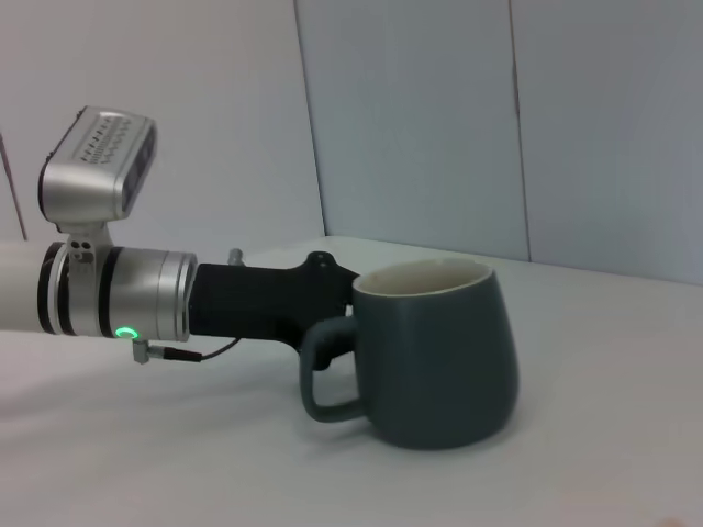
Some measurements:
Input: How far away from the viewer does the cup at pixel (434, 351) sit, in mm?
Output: About 351 millimetres.
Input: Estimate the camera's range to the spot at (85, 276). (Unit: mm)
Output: About 390 millimetres.
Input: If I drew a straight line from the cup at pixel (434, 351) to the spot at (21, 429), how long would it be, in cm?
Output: About 29.8 centimetres.
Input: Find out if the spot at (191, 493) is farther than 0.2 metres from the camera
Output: Yes.
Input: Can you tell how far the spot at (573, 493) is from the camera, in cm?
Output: About 30.6 centimetres.
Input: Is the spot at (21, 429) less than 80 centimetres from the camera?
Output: Yes.
